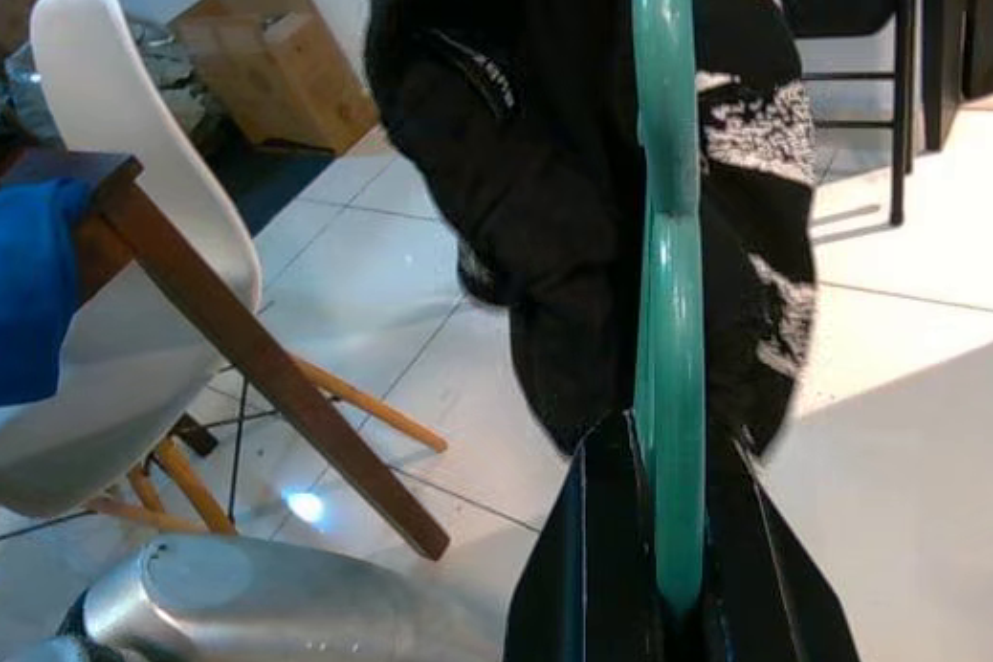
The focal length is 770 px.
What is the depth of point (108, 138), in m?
0.935
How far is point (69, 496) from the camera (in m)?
0.842
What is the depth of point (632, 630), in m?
0.066
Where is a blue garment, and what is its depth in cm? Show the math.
Location: (23, 245)
Edges: (32, 184), (32, 400)
Size in the image = 400 − 184 = 216 px
Real size ≈ 17.7 cm
Distance = focal length × real size / size in the image = 770 × 17.7 / 216 = 63.1 cm
